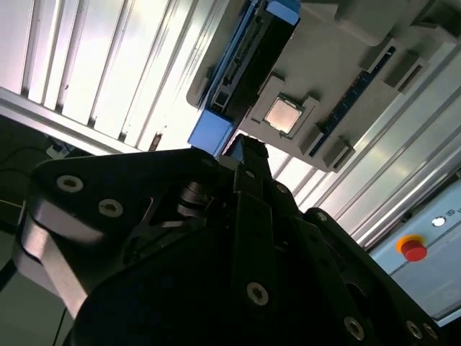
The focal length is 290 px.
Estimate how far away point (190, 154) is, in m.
0.12
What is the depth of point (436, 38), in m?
0.27
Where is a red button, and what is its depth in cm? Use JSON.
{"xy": [413, 250], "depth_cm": 38.2}
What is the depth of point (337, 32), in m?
0.28
